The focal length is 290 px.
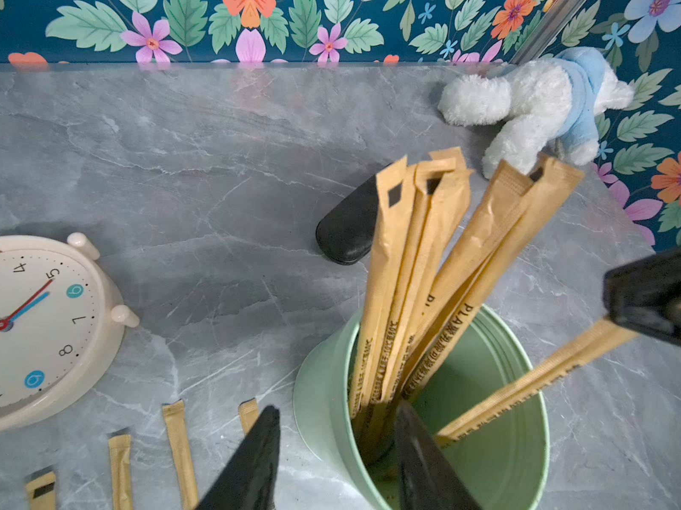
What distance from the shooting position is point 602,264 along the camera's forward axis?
435 mm

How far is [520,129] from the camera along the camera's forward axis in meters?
0.41

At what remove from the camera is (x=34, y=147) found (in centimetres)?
28.0

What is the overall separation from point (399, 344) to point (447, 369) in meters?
0.07

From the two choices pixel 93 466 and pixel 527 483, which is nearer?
pixel 527 483

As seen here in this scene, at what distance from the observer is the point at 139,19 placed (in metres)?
0.33

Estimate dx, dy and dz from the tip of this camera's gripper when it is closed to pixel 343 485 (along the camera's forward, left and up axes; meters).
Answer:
(0.140, -0.002, -0.128)

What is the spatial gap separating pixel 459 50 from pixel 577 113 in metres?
0.25

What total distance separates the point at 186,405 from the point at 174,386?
0.02 m

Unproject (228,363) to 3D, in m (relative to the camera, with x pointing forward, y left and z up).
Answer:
(0.249, 0.097, -0.088)

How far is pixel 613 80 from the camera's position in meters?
0.46

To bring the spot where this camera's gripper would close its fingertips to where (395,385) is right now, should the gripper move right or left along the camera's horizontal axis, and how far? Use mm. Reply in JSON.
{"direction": "right", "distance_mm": 28}

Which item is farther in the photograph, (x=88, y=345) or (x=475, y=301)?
(x=88, y=345)

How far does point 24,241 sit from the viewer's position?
217 mm

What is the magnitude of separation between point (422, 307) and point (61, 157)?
36.5 cm

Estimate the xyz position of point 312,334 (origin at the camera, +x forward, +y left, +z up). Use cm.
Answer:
(27.7, 2.8, -7.3)

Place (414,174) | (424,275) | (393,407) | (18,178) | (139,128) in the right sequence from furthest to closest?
(139,128)
(18,178)
(393,407)
(424,275)
(414,174)

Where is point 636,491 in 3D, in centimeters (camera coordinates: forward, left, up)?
(30.1, -31.6, -23.6)

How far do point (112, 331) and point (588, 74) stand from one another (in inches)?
26.47

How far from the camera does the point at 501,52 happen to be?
0.61 meters

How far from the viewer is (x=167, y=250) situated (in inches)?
10.75

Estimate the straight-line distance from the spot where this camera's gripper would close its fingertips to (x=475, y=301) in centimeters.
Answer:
7.9

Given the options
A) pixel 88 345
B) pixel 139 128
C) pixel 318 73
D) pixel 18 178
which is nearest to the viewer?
pixel 88 345

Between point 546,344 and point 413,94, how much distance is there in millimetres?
398

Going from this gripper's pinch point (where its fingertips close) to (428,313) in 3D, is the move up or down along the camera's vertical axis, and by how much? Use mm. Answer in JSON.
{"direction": "up", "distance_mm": 24}

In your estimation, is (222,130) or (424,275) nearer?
(424,275)

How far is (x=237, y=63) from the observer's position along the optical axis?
15.87 inches
